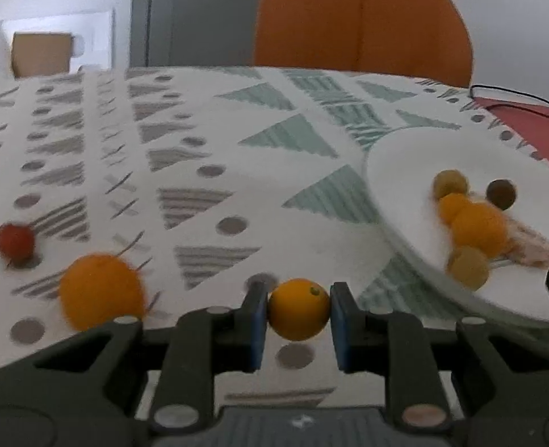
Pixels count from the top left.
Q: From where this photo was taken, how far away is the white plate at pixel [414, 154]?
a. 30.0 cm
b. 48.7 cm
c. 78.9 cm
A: a
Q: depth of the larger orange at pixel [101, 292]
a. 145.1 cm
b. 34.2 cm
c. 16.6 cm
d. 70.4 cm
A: c
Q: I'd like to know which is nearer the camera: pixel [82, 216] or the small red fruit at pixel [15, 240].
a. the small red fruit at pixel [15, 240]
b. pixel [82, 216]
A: a
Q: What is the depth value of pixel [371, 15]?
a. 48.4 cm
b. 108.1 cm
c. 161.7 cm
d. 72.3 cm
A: d
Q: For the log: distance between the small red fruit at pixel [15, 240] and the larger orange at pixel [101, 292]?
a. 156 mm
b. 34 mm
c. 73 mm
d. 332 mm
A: c
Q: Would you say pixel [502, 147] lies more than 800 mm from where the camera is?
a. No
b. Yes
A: a
